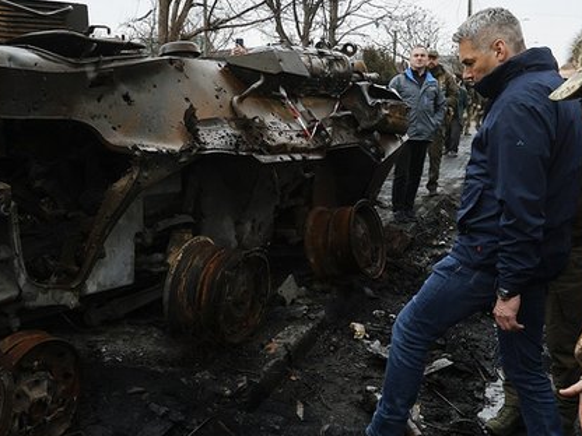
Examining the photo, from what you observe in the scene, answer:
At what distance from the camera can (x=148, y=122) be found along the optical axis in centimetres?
440

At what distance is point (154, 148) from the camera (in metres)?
4.25

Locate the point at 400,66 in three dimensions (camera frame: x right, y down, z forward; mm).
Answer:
(3438, -4798, 23275)

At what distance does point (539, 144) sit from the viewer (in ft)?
10.0

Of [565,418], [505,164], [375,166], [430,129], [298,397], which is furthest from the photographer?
[430,129]

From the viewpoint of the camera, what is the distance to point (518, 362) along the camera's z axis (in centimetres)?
343

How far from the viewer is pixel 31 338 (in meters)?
3.55

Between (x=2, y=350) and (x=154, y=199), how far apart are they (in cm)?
182

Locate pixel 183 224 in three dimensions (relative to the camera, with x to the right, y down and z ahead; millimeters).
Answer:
(-776, 47, 5121)

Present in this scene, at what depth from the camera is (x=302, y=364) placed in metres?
5.10

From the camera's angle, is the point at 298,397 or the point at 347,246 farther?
the point at 347,246

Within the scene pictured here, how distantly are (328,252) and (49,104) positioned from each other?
10.4ft

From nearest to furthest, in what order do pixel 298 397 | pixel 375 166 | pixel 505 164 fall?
pixel 505 164 < pixel 298 397 < pixel 375 166

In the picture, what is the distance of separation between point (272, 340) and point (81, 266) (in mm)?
1666

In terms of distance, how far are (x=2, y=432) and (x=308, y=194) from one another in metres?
4.17

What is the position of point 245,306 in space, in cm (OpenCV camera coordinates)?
(-32, 61, 488)

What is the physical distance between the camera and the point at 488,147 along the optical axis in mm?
3259

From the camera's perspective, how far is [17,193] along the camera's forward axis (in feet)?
13.3

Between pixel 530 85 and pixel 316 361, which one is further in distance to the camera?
pixel 316 361

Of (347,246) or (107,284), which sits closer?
(107,284)

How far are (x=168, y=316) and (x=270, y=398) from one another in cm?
84

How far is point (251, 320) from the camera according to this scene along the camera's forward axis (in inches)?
195

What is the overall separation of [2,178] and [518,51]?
283cm
